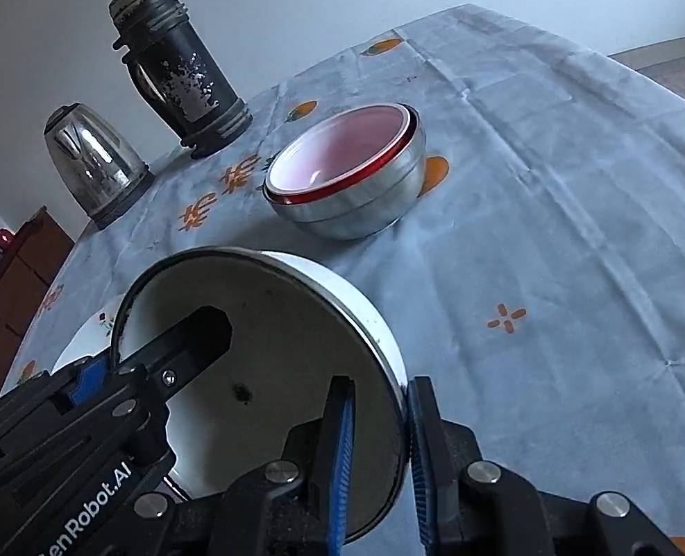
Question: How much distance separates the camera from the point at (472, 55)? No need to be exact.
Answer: About 49 centimeters.

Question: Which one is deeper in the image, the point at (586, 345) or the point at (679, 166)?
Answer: The point at (679, 166).

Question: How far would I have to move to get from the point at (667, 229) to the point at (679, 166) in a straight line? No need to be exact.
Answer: About 6 centimeters.

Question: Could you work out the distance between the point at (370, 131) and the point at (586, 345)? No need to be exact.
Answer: About 23 centimeters.

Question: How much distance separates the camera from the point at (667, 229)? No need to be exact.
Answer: About 20 centimeters.

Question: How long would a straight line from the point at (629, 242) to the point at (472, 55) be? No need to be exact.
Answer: About 39 centimeters.

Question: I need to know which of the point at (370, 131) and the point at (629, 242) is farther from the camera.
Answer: The point at (370, 131).

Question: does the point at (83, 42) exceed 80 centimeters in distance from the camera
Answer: Yep.

